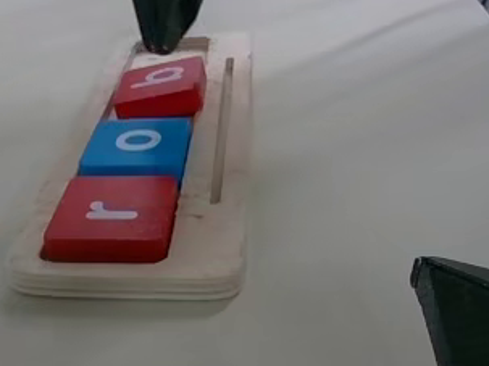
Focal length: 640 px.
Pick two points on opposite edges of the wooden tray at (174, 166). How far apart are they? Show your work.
Physical size ≈ 6.7 cm
Opposite edges: (57, 162), (249, 169)
Size in the image = sqrt((249 - 57)^2 + (169 - 162)^2) = 192 px
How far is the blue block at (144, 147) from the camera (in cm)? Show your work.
Physical size ≈ 3.4 cm
Opposite edges: (89, 143), (187, 151)
Size in the image = sqrt((187 - 89)^2 + (151 - 143)^2) = 98 px
Distance from the camera = focal length * physical size / size in the image = 640 * 3.4 / 98 = 22.2 cm
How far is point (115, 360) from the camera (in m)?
0.158
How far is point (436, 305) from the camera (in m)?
0.097
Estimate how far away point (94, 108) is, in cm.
25.8
